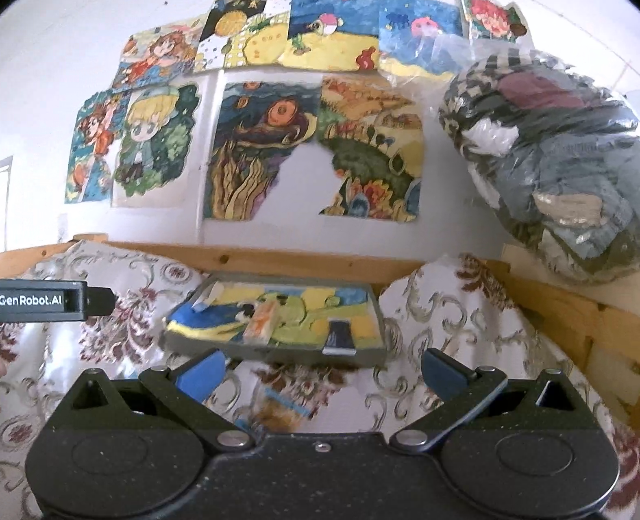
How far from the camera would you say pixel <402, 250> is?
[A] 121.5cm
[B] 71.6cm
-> [B]
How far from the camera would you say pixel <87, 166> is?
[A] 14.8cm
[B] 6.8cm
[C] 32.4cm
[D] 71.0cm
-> [D]
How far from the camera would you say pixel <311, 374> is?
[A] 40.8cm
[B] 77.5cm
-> [A]
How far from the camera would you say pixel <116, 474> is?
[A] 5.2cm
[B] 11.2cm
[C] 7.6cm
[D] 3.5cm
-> [D]
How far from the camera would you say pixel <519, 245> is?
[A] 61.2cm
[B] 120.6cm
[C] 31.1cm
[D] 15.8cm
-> [A]
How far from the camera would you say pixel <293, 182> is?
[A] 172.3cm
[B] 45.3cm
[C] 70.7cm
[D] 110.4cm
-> [C]
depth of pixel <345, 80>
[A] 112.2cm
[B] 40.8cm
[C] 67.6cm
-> [C]
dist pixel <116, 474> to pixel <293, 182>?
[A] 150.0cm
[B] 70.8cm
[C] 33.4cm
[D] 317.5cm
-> [B]
